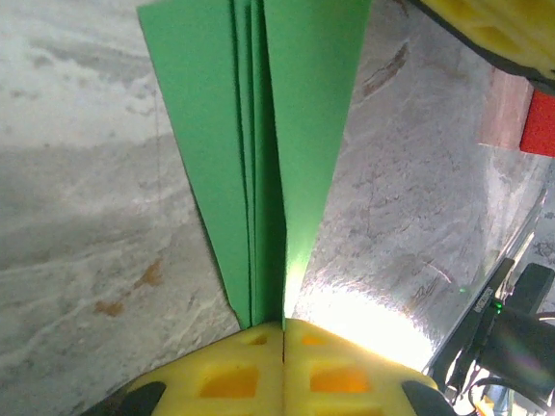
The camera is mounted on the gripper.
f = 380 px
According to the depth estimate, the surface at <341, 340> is 7.9 cm from the camera.
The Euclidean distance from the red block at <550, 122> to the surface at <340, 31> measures 25.2 cm.
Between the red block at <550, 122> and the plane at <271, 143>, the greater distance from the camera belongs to the red block.
